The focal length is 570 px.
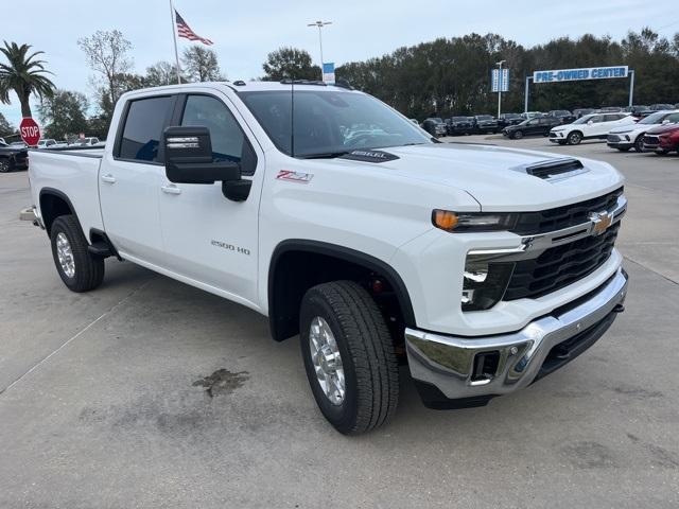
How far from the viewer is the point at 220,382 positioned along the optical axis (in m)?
3.85

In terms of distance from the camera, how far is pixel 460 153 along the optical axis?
3367 millimetres

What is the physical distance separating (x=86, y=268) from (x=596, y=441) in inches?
187

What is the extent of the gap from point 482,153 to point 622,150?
2264 cm

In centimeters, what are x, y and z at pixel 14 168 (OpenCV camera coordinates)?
(-1576, -419, 2772)

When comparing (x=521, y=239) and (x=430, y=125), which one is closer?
(x=521, y=239)

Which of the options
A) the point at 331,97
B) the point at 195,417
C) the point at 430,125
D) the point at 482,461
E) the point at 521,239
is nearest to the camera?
the point at 521,239

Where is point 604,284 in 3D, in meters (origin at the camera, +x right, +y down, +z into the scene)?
(1.46, 0.17, 3.16)

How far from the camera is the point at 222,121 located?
373cm

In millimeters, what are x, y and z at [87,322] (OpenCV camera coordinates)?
(-2223, 604, 5047)

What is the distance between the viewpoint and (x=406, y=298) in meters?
2.56

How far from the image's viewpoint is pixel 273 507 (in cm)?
260

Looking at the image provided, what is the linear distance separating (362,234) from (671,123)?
873 inches

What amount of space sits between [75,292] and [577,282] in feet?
16.4

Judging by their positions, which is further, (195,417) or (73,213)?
(73,213)

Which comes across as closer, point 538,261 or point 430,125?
point 538,261

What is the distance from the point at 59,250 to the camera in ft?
19.5

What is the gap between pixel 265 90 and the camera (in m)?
3.88

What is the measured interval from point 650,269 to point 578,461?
13.1 feet

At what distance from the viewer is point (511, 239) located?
2400mm

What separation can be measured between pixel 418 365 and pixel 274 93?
2.19 meters

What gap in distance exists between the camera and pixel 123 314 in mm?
5242

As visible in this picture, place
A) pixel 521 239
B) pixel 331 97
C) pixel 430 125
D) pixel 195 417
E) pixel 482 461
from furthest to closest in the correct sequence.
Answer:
pixel 430 125
pixel 331 97
pixel 195 417
pixel 482 461
pixel 521 239
